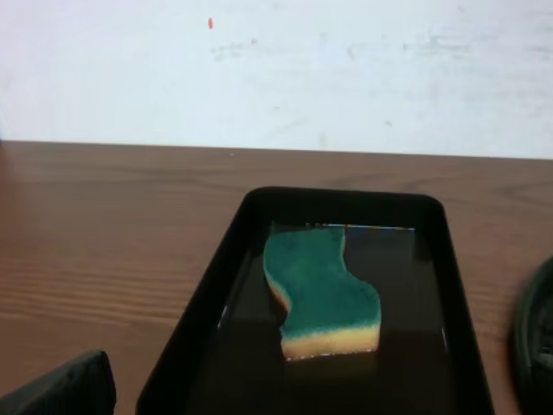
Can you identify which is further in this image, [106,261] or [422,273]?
[106,261]

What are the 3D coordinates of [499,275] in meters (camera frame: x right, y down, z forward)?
(0.196, 0.059, 0.366)

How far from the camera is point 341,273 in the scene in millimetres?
333

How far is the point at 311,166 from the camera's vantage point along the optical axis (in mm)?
574

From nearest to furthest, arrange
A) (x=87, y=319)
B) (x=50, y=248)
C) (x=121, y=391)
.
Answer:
(x=121, y=391)
(x=87, y=319)
(x=50, y=248)

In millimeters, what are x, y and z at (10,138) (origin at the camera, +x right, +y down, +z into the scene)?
(-401, -104, 707)

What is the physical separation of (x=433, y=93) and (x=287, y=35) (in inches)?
7.84

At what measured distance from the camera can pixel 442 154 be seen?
58.8 cm

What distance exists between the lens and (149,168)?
598 mm

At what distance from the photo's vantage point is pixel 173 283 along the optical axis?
0.385 m

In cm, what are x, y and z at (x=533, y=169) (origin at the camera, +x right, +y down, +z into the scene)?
(33.2, -4.9, 53.8)

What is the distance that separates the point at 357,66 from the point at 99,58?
1.129 ft

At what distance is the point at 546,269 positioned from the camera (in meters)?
0.333

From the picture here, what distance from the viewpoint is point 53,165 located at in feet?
2.043

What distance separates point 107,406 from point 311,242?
27.5cm

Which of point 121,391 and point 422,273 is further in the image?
point 422,273

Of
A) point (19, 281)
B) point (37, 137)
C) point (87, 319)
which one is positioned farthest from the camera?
point (37, 137)

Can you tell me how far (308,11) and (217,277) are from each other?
35.9 cm

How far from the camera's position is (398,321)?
325mm

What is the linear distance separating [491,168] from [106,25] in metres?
0.530

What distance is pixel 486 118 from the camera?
55.3 cm

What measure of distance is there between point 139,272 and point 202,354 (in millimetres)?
126

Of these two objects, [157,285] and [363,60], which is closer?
[157,285]
